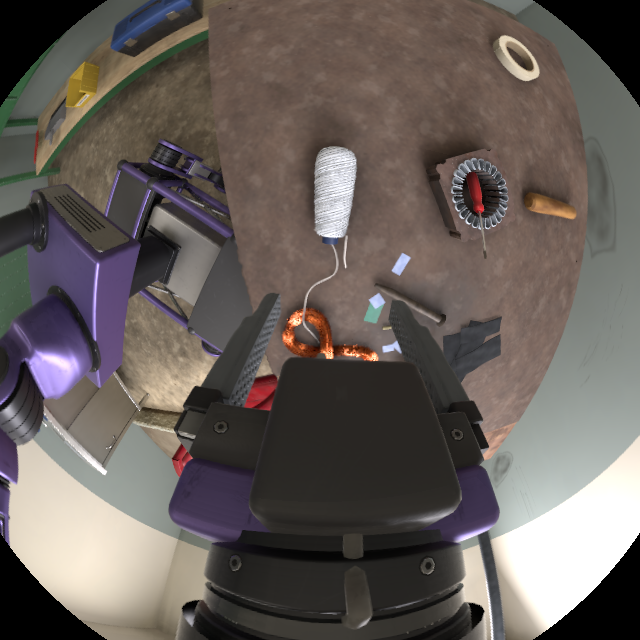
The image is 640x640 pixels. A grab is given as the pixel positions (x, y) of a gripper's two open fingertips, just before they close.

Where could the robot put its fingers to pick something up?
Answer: [[518, 57], [539, 90]]

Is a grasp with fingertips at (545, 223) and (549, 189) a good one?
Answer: Yes

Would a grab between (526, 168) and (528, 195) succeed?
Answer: No

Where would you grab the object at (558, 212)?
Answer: [[549, 193], [549, 219]]

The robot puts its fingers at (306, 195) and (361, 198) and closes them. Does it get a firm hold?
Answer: Yes

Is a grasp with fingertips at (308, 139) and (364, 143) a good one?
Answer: No

